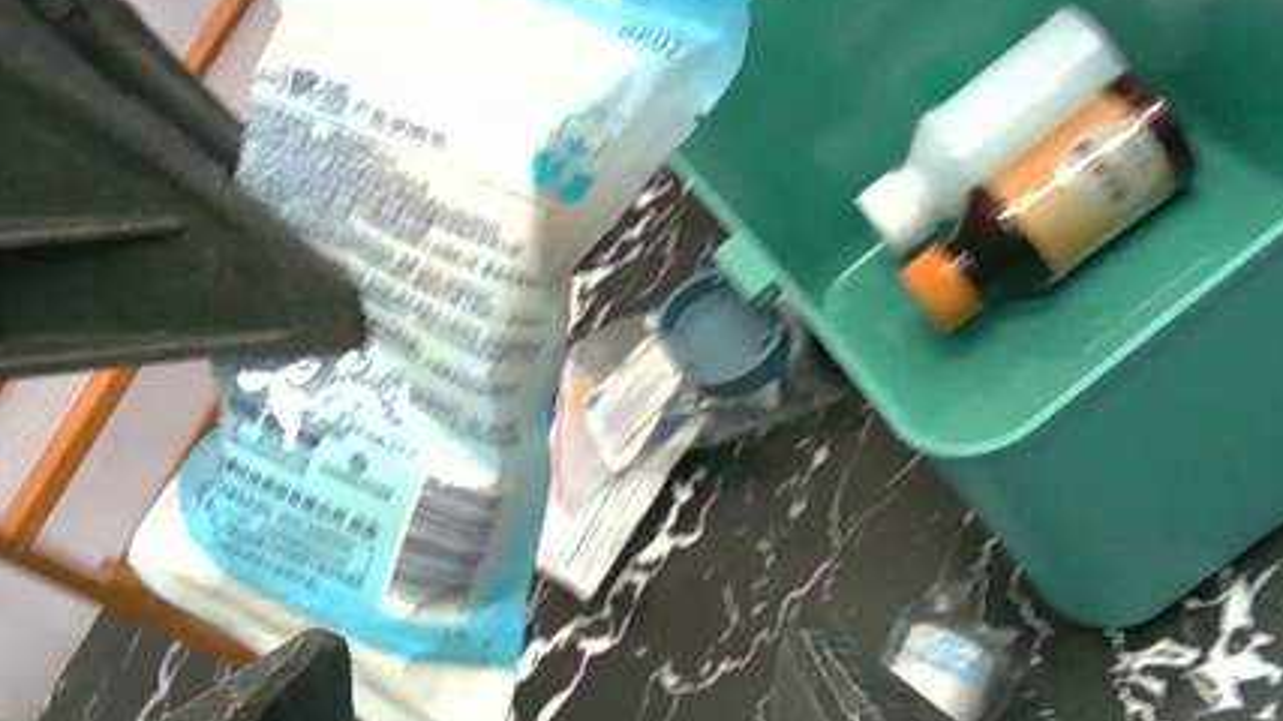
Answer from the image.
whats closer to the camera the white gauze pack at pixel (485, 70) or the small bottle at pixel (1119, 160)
white gauze pack
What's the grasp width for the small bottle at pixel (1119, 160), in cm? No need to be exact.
4
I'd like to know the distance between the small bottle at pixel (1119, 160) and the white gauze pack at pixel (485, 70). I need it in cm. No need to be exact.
27
